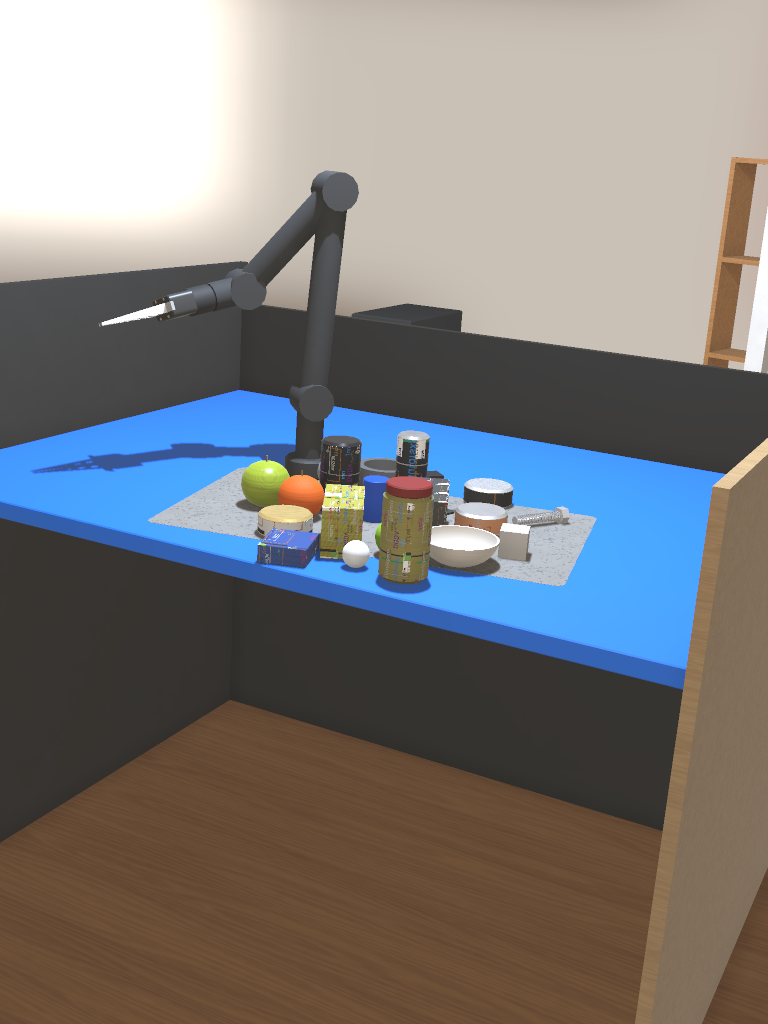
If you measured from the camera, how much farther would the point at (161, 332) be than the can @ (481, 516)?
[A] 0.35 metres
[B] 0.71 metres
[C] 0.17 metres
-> B
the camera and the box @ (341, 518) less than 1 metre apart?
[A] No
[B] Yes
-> A
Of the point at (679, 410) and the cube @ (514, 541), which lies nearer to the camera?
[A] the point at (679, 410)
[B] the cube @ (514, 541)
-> B
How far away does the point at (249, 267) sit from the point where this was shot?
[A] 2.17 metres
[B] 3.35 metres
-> A
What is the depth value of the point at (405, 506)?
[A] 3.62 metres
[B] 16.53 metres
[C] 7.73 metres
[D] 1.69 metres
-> D
